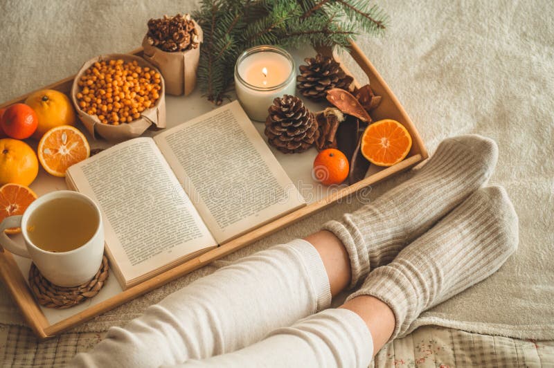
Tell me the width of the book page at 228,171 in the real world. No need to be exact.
around 13 cm

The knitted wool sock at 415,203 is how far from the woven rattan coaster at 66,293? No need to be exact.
around 46 cm

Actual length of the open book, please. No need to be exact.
around 24 cm

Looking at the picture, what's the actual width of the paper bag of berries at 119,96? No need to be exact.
around 13 cm

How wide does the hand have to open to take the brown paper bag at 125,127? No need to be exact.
around 12 cm

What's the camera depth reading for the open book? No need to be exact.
around 112 cm

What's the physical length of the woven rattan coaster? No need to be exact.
around 9 cm

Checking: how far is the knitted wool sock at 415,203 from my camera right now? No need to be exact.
around 112 cm

